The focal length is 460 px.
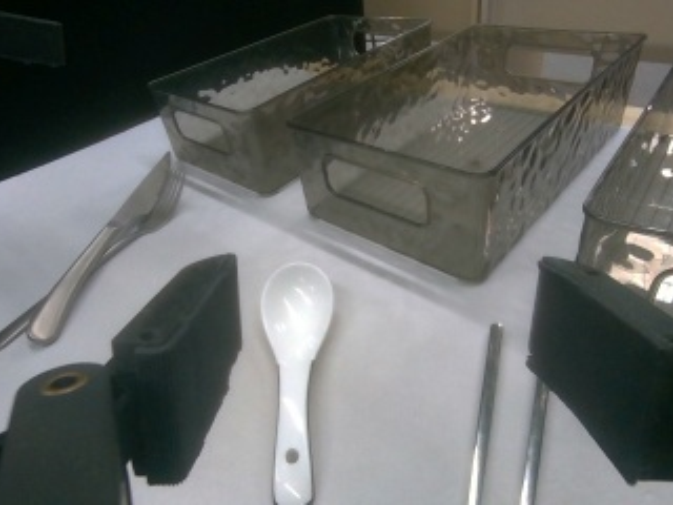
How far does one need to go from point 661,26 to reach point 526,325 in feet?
2.531

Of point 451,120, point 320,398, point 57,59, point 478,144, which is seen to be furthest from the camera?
point 451,120

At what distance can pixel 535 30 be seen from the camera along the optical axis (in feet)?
1.366

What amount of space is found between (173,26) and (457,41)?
382 mm

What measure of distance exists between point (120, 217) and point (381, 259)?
221 millimetres

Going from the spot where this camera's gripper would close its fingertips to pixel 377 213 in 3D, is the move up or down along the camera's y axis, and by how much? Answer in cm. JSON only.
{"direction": "up", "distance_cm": 3.2}

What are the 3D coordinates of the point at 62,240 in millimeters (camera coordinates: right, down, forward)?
(-227, -10, 380)

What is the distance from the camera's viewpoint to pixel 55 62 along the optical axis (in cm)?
28.3

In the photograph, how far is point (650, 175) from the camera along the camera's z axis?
33.8 cm

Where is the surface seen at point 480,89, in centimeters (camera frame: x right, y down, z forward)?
(15.2, -17.1, 47.6)

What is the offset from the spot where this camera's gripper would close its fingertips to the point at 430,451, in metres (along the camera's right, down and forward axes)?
(0.031, 0.081, 0.088)

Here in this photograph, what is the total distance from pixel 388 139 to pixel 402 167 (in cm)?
15.8

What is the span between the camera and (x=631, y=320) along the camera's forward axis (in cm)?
6.6

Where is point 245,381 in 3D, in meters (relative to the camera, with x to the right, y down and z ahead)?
(-0.048, 0.069, 0.244)

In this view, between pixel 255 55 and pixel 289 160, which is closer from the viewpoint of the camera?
pixel 289 160

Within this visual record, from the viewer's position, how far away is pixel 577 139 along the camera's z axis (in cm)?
31.5

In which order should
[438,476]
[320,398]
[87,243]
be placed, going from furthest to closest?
[87,243]
[320,398]
[438,476]

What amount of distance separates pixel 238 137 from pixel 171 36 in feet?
1.118

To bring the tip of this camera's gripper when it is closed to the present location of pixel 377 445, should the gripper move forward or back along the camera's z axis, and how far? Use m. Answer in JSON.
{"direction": "forward", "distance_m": 0.094}

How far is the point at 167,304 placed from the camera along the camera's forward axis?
0.257 feet

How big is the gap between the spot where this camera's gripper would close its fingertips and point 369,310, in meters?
0.162

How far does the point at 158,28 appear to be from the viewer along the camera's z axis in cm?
59.1

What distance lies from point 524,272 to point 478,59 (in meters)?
0.277

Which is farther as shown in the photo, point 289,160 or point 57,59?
point 289,160

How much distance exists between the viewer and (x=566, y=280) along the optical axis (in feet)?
0.260

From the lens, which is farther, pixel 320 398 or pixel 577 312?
pixel 320 398

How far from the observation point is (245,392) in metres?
0.239
